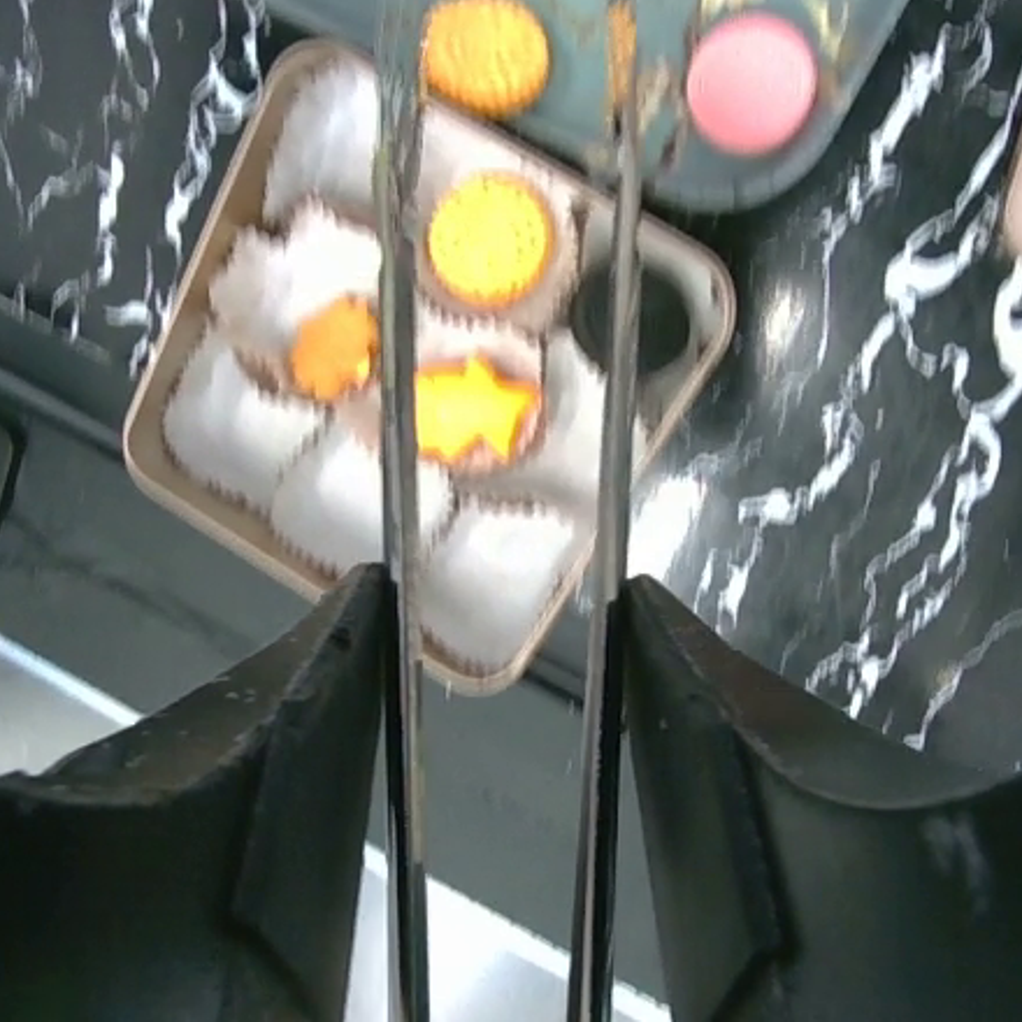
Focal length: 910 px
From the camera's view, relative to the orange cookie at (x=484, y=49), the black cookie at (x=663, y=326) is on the right.
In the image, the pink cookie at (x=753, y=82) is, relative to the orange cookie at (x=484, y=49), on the right.
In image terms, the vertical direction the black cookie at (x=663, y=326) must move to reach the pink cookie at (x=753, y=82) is up.
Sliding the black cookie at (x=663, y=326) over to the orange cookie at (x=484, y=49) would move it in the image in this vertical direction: up.
